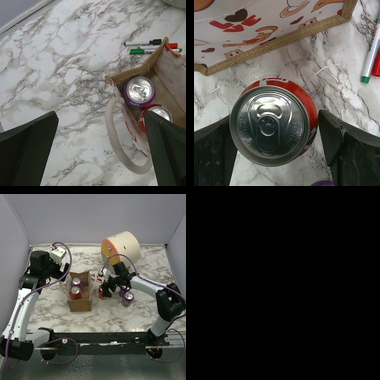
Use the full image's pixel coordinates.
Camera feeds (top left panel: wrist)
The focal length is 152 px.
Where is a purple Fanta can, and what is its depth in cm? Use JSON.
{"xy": [139, 91], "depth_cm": 30.1}
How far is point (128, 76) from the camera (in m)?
0.29
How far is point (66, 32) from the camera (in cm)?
47.8
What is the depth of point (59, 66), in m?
0.46
